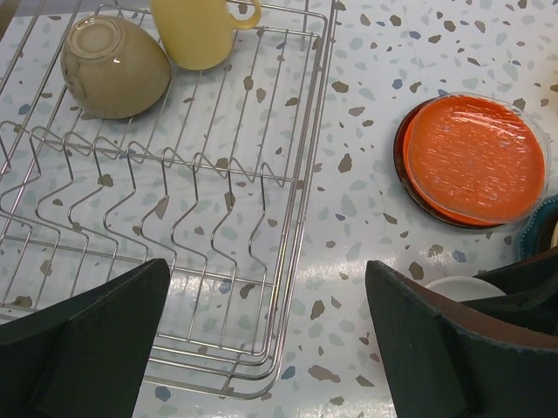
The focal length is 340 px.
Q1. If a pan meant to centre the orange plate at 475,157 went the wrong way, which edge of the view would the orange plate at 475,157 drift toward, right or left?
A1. right

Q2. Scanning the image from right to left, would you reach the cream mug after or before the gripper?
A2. after

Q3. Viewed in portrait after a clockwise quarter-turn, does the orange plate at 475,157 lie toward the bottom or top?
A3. bottom

